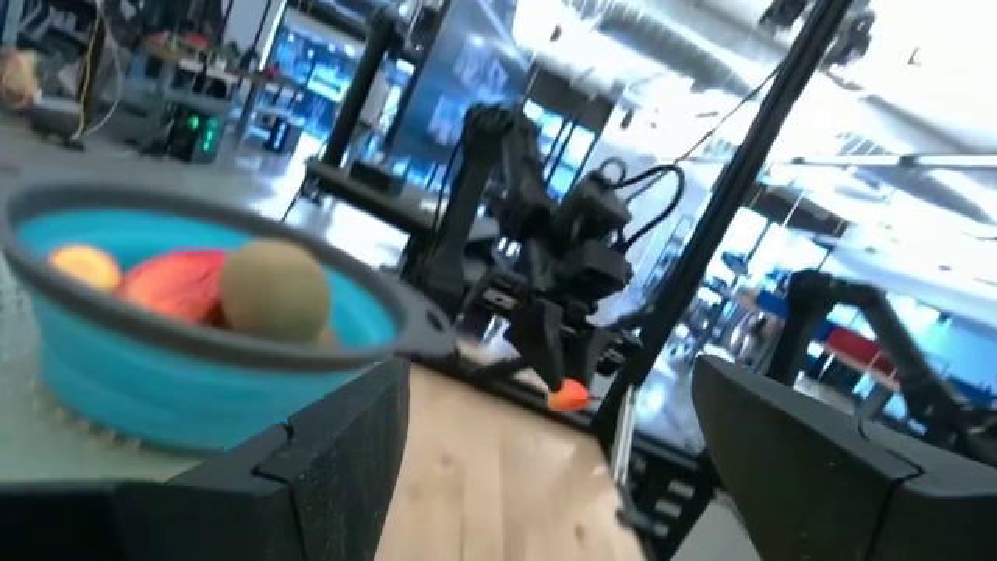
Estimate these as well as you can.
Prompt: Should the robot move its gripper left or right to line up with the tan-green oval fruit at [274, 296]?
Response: left

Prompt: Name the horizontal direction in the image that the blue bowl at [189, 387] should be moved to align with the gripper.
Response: right

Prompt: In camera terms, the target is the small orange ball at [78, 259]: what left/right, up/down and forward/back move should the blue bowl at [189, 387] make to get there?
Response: left: 56 mm / up: 52 mm / forward: 13 mm

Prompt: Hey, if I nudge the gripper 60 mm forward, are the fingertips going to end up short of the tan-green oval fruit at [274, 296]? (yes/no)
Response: yes

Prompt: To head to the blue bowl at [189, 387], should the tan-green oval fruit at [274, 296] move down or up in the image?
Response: down

